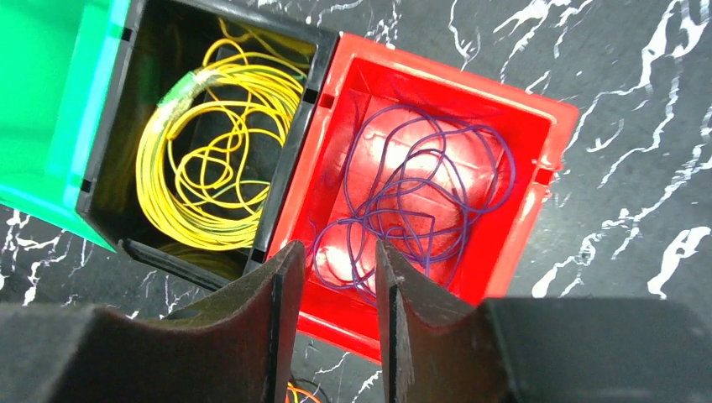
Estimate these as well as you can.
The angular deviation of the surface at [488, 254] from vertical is 6°.
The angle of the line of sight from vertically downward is 10°.
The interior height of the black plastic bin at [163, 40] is 3.0 inches.
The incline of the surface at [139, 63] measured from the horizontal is 88°.
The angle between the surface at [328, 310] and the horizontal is 84°.
